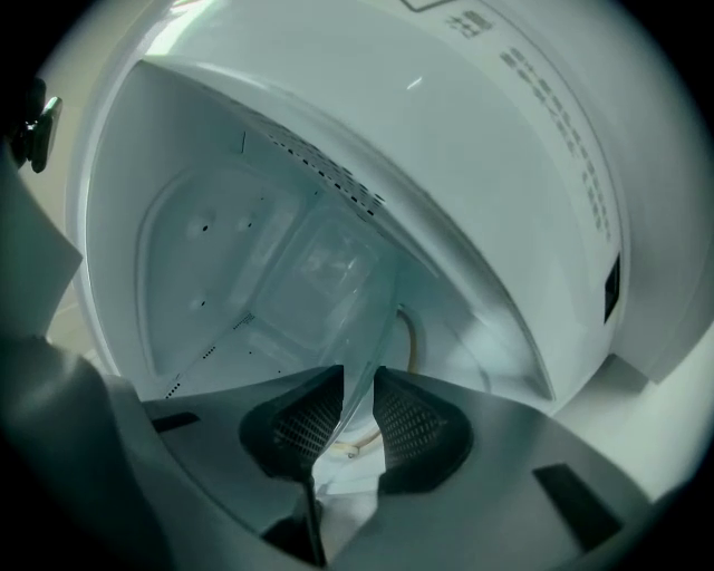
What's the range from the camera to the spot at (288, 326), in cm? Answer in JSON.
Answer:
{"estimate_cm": 29.9}
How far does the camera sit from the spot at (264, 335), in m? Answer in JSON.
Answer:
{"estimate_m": 0.292}
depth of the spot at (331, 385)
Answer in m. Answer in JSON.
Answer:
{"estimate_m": 0.092}
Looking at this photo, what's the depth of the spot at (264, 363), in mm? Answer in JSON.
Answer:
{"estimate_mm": 269}
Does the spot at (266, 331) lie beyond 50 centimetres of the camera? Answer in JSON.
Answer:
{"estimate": false}
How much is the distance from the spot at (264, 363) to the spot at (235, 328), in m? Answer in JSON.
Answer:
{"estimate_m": 0.081}
